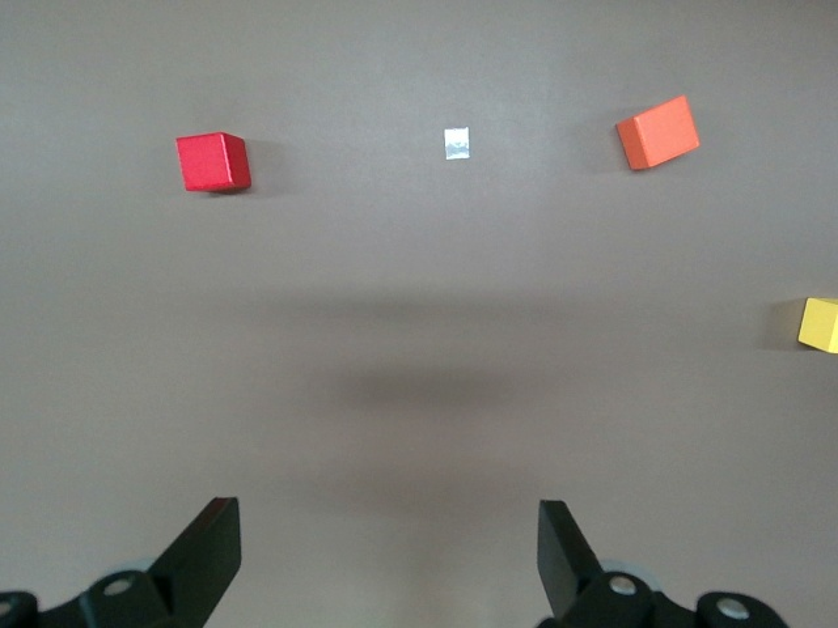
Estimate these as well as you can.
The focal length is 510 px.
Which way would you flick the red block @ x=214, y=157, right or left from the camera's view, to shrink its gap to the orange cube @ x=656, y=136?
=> right
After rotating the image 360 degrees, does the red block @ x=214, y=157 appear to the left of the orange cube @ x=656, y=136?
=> yes
